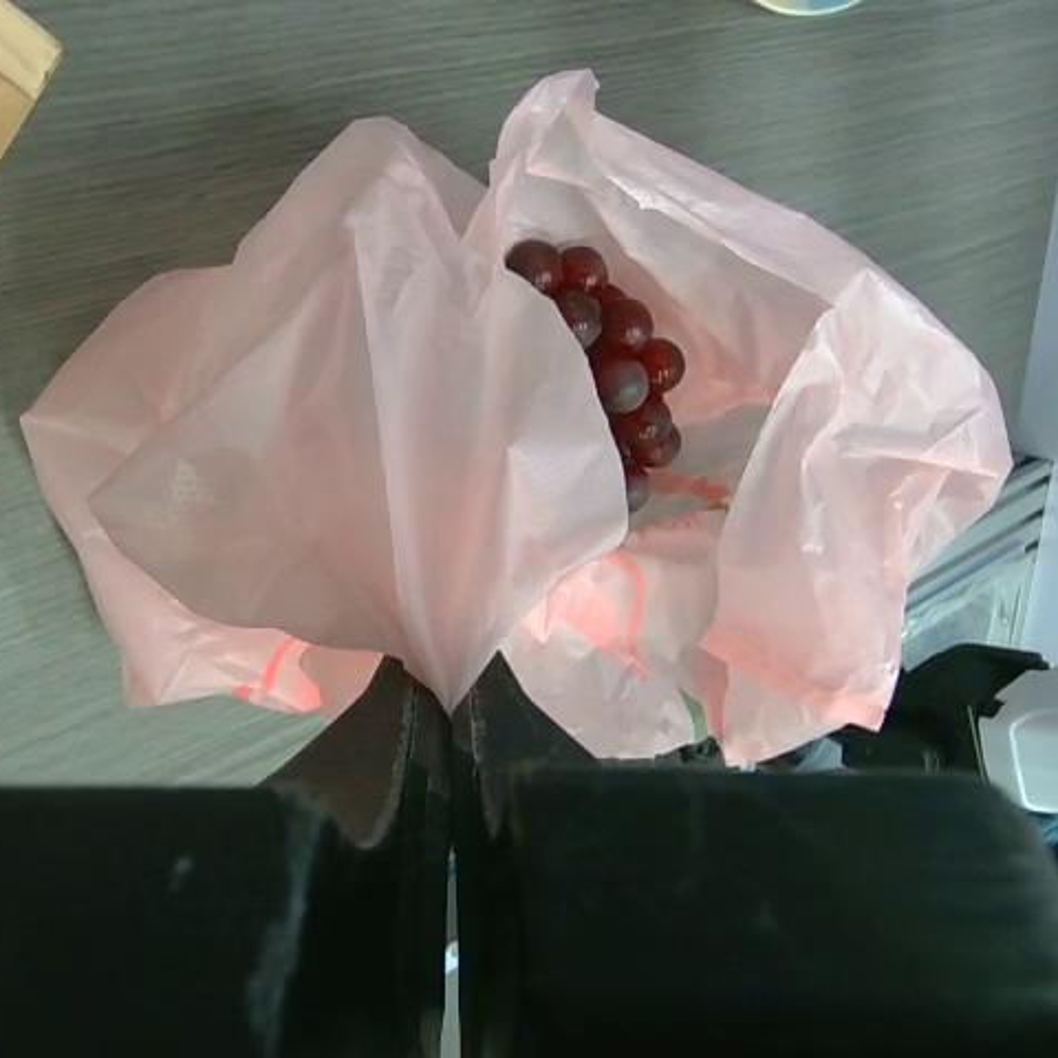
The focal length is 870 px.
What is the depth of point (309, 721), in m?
0.39
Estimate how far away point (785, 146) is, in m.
0.43
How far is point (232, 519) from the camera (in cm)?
14.7
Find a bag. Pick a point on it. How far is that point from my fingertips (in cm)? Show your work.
Where the fingertips would meet: pixel (443, 639), depth ≈ 14.9 cm
Bag: pixel (325, 452), depth ≈ 13.4 cm
Ahead = object depth - fingertip depth = 13.4 - 14.9 = -1.5 cm
Right of the fingertips ≈ -1.8 cm
Down from the fingertips ≈ -3.1 cm
Distance = √(ahead² + right² + down²) = √((-1.5)² + (-1.8)² + (-3.1)²) = 3.9 cm
